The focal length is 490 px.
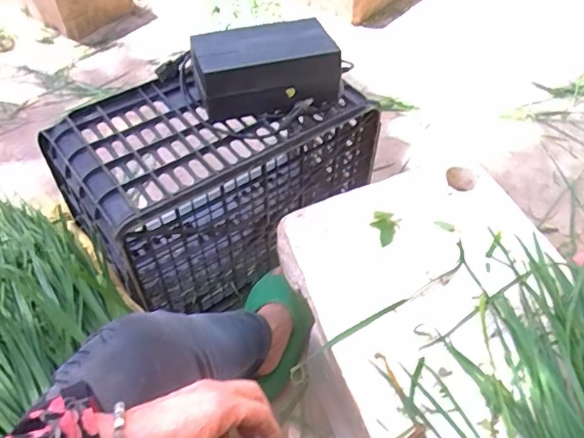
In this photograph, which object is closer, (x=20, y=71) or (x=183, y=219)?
(x=183, y=219)

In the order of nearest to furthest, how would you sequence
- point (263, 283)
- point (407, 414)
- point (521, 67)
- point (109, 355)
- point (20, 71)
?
point (109, 355)
point (407, 414)
point (263, 283)
point (20, 71)
point (521, 67)

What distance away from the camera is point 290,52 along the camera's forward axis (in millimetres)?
711

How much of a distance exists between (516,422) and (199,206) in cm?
47.1

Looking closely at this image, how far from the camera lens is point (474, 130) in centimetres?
123.2

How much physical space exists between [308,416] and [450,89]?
967 millimetres

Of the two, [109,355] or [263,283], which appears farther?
[263,283]

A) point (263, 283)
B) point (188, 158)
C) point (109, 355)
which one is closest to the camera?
point (109, 355)

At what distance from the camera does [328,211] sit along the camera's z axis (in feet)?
2.388

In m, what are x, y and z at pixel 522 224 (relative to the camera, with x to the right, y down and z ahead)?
(0.334, 0.008, 0.717)

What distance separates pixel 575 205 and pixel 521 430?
69.4 centimetres

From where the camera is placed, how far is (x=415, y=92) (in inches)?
53.06

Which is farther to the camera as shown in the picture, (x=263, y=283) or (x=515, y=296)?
(x=263, y=283)

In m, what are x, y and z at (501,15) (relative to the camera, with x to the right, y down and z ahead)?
(0.714, -0.695, 1.687)

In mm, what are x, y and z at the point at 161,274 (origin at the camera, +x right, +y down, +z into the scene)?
(-196, 83, 741)

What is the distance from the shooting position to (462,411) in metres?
0.561

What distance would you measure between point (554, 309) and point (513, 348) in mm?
87

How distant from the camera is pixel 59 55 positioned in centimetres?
143.4

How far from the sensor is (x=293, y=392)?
0.808 m

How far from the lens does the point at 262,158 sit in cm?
70.8

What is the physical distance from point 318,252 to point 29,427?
41.9 centimetres

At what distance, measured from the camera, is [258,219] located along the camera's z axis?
2.632ft

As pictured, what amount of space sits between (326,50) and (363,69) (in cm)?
76.9
